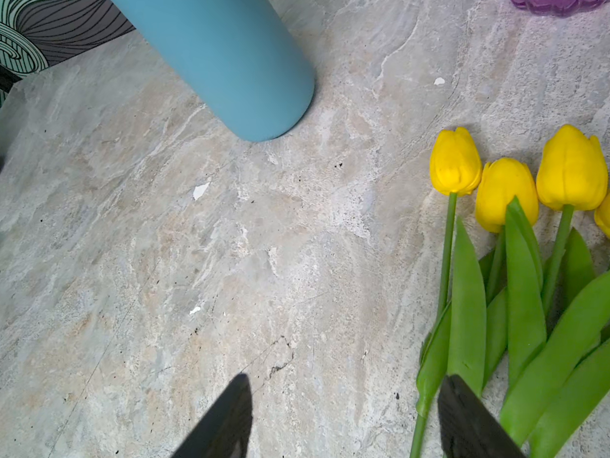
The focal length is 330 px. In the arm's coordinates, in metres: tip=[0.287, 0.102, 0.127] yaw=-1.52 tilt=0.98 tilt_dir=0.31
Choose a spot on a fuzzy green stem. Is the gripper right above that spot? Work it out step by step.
Fuzzy green stem: pixel (569, 207)
Spot straight below the gripper: (415, 390)
Error right in the picture ≈ 0.099 m
Error up in the picture ≈ 0.088 m
Picture right, in the arm's axes = (cos(yaw), sin(yaw)) = (cos(-1.52), sin(-1.52)) = (0.051, -0.999)
Picture up, in the arm's axes = (-sin(yaw), cos(yaw)) = (0.999, 0.051)
Move = error right * picture right + error up * picture up = 0.099 * (0.051, -0.999) + 0.088 * (0.999, 0.051) = (0.093, -0.094) m
New position = tip + move = (0.287, 0.102) + (0.093, -0.094) = (0.380, 0.008) m
Distance to move = sqrt(0.093^2 + (-0.094)^2) = 0.132 m
Lined up (within 0.02 m)? 0.132 >= 0.02, so no
